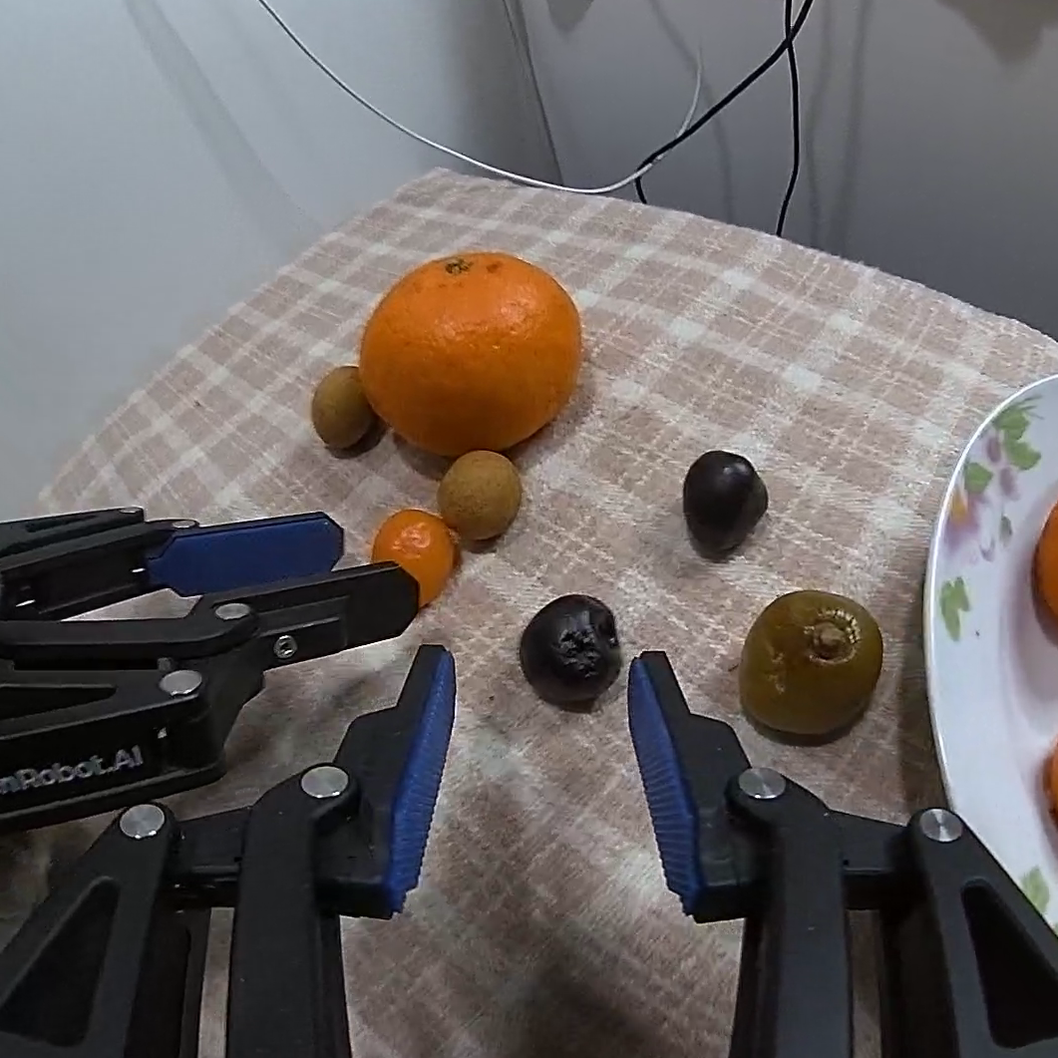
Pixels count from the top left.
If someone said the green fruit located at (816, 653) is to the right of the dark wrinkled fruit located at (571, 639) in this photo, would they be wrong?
no
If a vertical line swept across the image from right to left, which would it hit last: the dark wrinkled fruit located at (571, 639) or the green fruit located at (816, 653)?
the dark wrinkled fruit
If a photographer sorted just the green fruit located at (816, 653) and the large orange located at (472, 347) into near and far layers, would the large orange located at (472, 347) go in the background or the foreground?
the background
